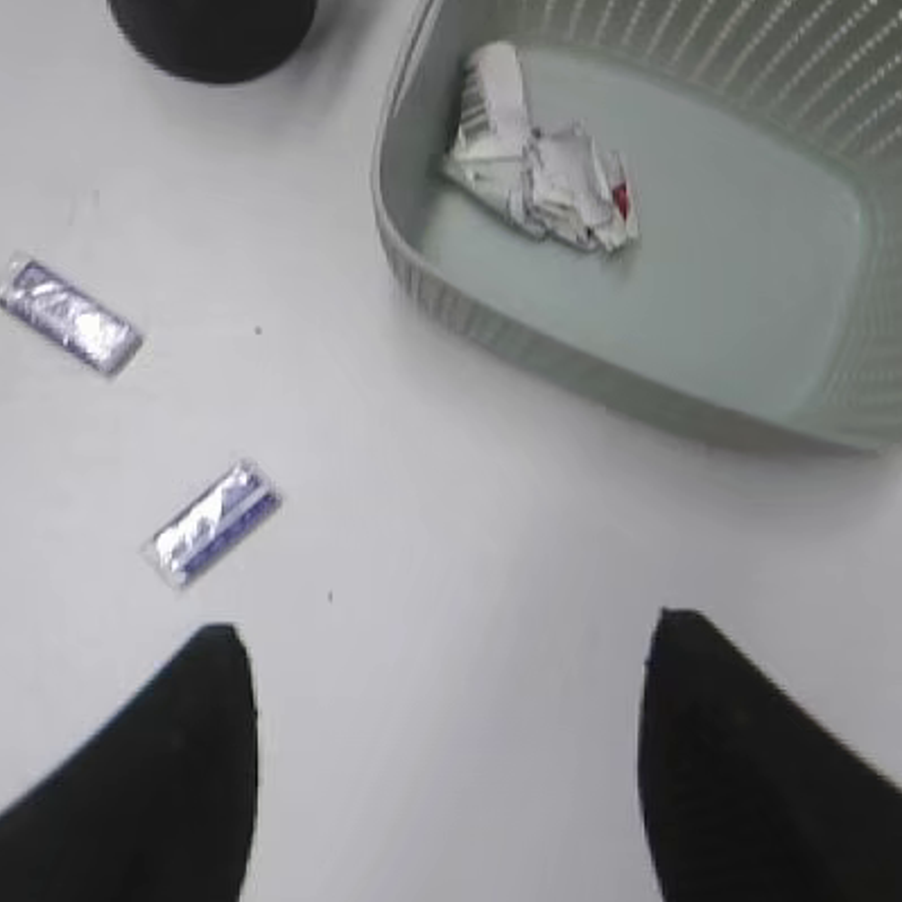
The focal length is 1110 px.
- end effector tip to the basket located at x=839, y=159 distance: 15.1in
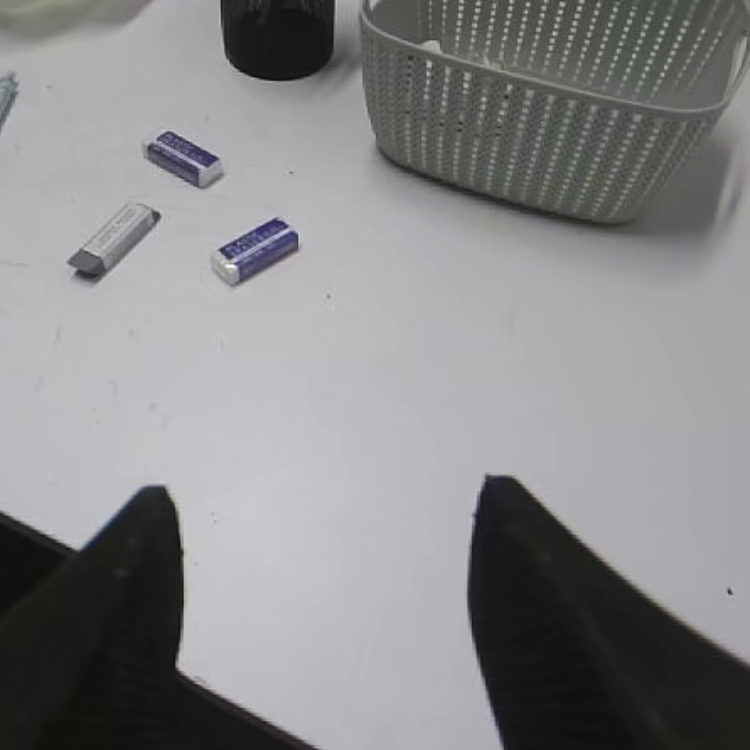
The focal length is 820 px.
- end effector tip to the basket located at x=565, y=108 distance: 14.1in
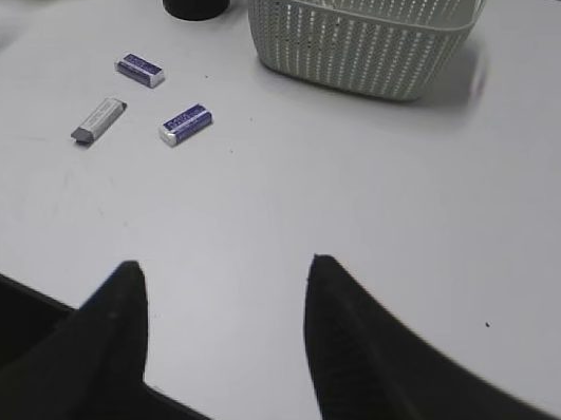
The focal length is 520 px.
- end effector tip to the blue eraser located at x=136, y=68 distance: 16.6in
